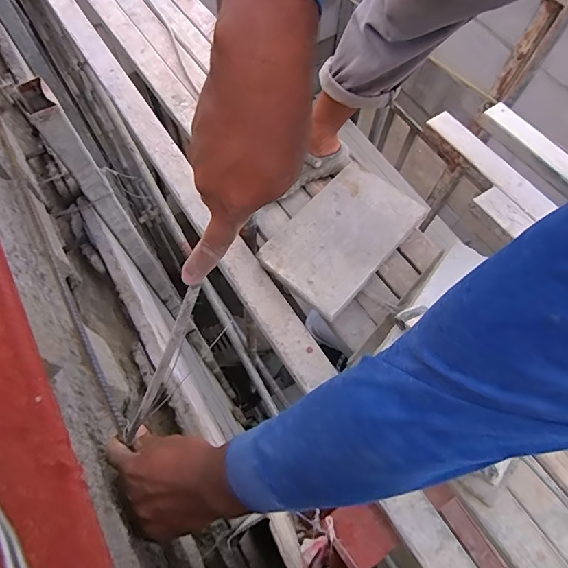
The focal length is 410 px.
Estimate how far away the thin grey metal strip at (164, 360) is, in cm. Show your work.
Opposite edges: (199, 284), (126, 445)
Physical size ≈ 17.2 cm
Size in pixels = √((199 - 126)² + (445 - 284)²) = 177 px
Depth = focal length × physical size / size in pixels = 410 × 17.2 / 177 = 39.8 cm
